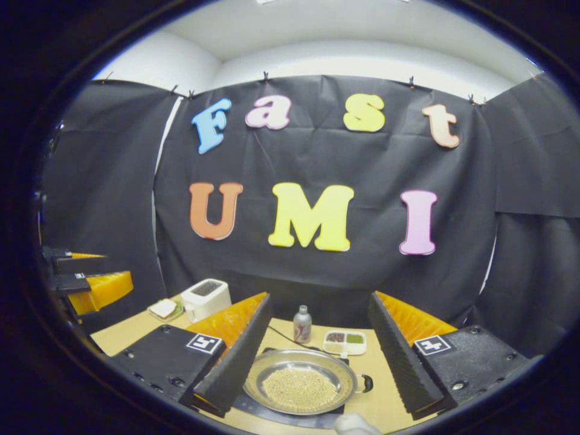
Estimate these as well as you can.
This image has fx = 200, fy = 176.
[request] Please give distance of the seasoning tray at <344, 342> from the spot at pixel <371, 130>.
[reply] 102.5 cm
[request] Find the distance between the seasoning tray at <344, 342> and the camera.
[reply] 55.7 cm
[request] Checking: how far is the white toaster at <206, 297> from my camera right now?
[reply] 63.6 cm
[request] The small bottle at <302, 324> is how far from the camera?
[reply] 56.3 cm
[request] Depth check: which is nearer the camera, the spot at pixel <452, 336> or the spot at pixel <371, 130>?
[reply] The spot at pixel <452, 336>
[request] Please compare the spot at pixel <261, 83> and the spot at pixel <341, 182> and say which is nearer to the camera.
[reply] The spot at pixel <341, 182>
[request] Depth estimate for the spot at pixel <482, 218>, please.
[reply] 55.3 cm
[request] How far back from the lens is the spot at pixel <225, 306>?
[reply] 75.8 cm
